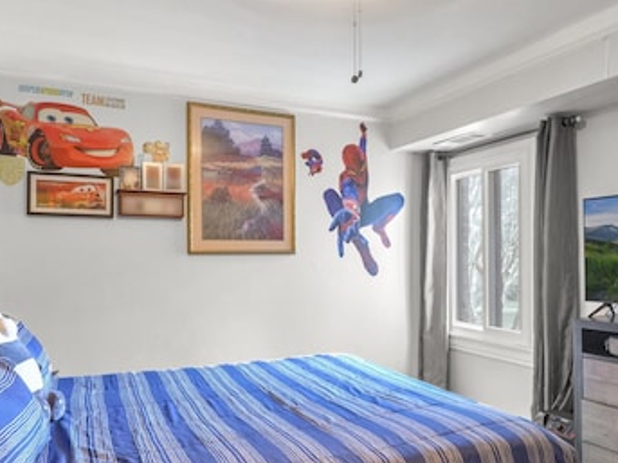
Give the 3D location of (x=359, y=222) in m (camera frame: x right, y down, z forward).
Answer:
(0.42, -0.07, 4.25)

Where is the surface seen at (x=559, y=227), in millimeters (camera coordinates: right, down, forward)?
(1598, -14, 3264)

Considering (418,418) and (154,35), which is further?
(154,35)

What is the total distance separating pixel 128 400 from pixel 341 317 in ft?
7.35

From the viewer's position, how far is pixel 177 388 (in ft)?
7.85

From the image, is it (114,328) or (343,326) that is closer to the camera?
(114,328)

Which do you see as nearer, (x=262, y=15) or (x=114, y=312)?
(x=262, y=15)

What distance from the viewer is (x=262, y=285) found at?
12.5 ft

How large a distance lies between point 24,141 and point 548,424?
377 centimetres

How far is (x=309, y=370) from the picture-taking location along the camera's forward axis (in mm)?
2768

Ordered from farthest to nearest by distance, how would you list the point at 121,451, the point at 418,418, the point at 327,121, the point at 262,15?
the point at 327,121
the point at 262,15
the point at 418,418
the point at 121,451

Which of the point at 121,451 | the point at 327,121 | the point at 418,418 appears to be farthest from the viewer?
the point at 327,121

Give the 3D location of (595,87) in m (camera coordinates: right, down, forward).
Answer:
(1.52, -0.76, 2.76)

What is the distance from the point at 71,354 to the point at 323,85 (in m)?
2.54

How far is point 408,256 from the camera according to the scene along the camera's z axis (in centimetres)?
443

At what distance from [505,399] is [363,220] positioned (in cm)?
178

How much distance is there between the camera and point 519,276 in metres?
3.73

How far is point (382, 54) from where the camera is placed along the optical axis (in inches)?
124

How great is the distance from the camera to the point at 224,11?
2557 millimetres

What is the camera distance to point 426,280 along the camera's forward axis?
14.3 feet

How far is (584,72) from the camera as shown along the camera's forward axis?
9.00ft

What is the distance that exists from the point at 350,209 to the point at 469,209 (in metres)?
1.01

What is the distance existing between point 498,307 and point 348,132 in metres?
1.86
